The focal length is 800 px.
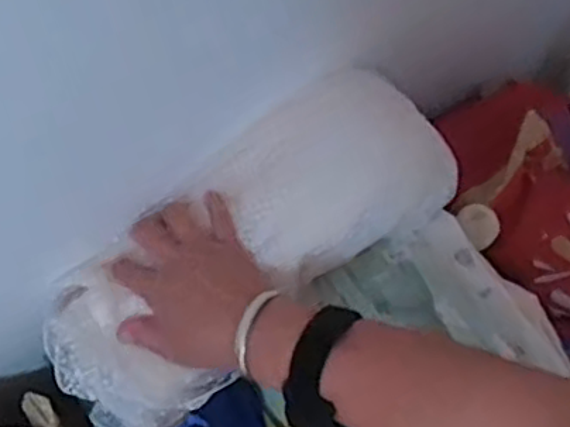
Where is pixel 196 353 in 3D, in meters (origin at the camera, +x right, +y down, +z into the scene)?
(-0.058, 0.091, 0.524)

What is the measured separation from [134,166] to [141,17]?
0.626 ft

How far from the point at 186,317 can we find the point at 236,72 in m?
0.563

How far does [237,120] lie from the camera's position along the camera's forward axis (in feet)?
3.395

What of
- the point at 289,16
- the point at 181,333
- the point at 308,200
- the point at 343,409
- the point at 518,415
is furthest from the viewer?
the point at 289,16

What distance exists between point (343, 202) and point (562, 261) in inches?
7.41

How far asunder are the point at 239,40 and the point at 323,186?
0.426m

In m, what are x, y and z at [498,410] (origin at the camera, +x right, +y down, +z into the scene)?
(0.108, 0.100, 0.409)

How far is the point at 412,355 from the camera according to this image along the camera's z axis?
44.9 cm

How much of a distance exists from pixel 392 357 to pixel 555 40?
21.67 inches

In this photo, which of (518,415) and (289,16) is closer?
(518,415)

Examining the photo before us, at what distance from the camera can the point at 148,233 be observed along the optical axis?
574 millimetres

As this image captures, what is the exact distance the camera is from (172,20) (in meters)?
1.020

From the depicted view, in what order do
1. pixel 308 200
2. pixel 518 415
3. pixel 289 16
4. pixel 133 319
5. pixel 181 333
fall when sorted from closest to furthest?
pixel 518 415
pixel 181 333
pixel 133 319
pixel 308 200
pixel 289 16

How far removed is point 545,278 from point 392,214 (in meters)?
0.155

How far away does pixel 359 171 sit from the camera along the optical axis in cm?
63.3

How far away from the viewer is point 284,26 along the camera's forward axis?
1.002m

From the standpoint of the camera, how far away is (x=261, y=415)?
1.736ft

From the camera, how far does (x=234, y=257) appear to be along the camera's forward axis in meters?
0.546

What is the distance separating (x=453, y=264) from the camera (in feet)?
2.008

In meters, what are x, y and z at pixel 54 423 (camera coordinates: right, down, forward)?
(-0.176, 0.160, 0.609)

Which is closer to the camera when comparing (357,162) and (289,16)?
(357,162)
